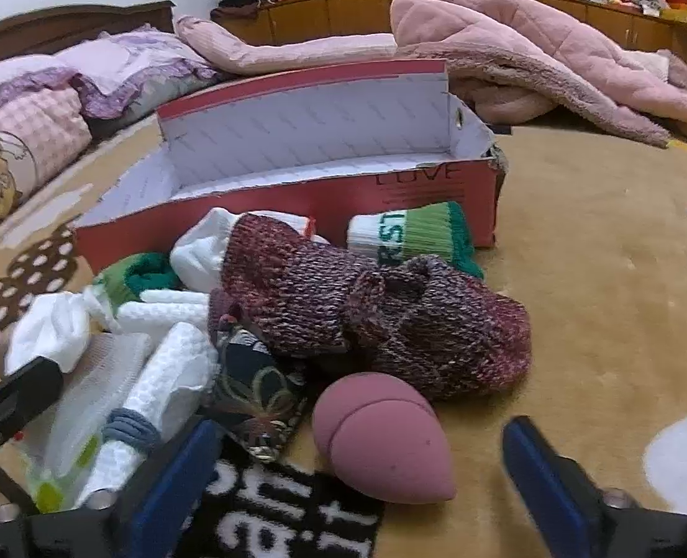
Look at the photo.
Could you estimate how much farther pixel (477, 226) is from the camera than pixel (268, 355) (centimeters)? Round it.
roughly 6 cm

Give me the direct distance from pixel (613, 263) to pixel (477, 226). (Unit: centimeters) Round it.
roughly 9 cm

Now find how far pixel (356, 203) is from pixel (551, 187). (Unit: centimeters) Round it.
roughly 17 cm

Estimate the distance from the camera to pixel (613, 263). (Unit: centimeters) Round it.
roughly 18 cm

